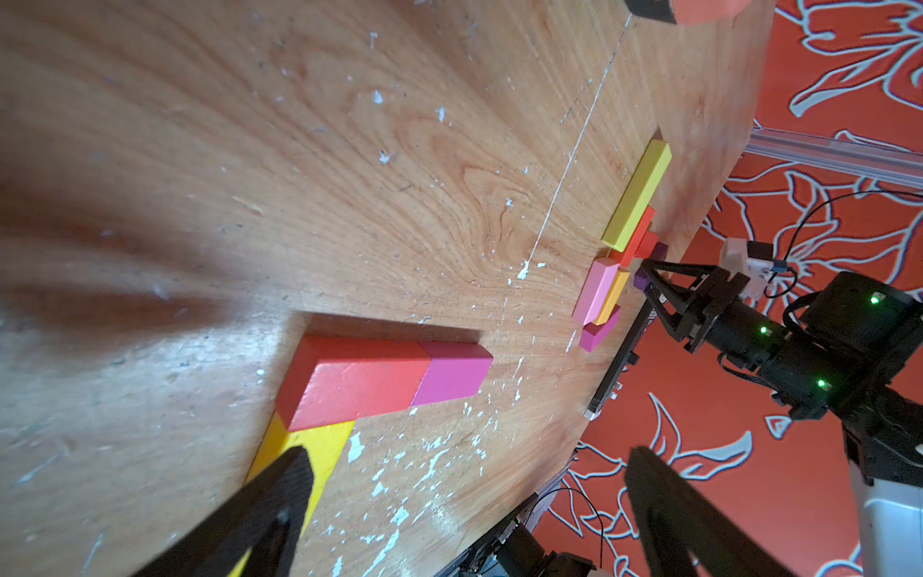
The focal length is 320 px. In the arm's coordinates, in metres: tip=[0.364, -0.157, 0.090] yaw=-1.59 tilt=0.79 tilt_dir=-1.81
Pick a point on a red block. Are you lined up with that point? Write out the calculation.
Red block: at (351, 379)
Spot straight below the gripper: (362, 348)
Offset right in the image ~ -0.008 m
Offset up in the image ~ -0.008 m
Image right, in the arm's axes = (cos(yaw), sin(yaw)) = (cos(-1.59), sin(-1.59)) = (-0.019, -1.000)
Image up, in the arm's axes = (-sin(yaw), cos(yaw)) = (1.000, -0.019)
Move = offset right * image right + offset up * image up = -0.008 * (-0.019, -1.000) + (-0.008) * (1.000, -0.019) = (-0.008, 0.008) m
New position = tip + move = (0.364, -0.157) + (-0.008, 0.008) = (0.356, -0.149) m
Distance to move = sqrt((-0.008)**2 + 0.008**2) = 0.011 m
Lined up (within 0.02 m)? 0.011 < 0.02, so yes
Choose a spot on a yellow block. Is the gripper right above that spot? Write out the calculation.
Yellow block: at (655, 159)
Spot straight below the gripper: (362, 348)
Offset right in the image ~ 0.271 m
Offset up in the image ~ 0.013 m
Image right, in the arm's axes = (cos(yaw), sin(yaw)) = (cos(-1.59), sin(-1.59)) = (-0.019, -1.000)
Image up, in the arm's axes = (-sin(yaw), cos(yaw)) = (1.000, -0.019)
Move = offset right * image right + offset up * image up = 0.271 * (-0.019, -1.000) + 0.013 * (1.000, -0.019) = (0.008, -0.271) m
New position = tip + move = (0.364, -0.157) + (0.008, -0.271) = (0.372, -0.428) m
Distance to move = sqrt(0.008**2 + (-0.271)**2) = 0.271 m
Lined up (within 0.02 m)? 0.271 >= 0.02, so no
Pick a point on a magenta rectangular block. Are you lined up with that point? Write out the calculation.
Magenta rectangular block: at (604, 267)
Spot straight below the gripper: (362, 348)
Offset right in the image ~ 0.226 m
Offset up in the image ~ -0.068 m (measured in the arm's xy plane; from this camera angle, the point appears above the landing spot)
Image right, in the arm's axes = (cos(yaw), sin(yaw)) = (cos(-1.59), sin(-1.59)) = (-0.019, -1.000)
Image up, in the arm's axes = (-sin(yaw), cos(yaw)) = (1.000, -0.019)
Move = offset right * image right + offset up * image up = 0.226 * (-0.019, -1.000) + (-0.068) * (1.000, -0.019) = (-0.072, -0.225) m
New position = tip + move = (0.364, -0.157) + (-0.072, -0.225) = (0.292, -0.382) m
Distance to move = sqrt((-0.072)**2 + (-0.225)**2) = 0.236 m
Lined up (within 0.02 m)? 0.236 >= 0.02, so no
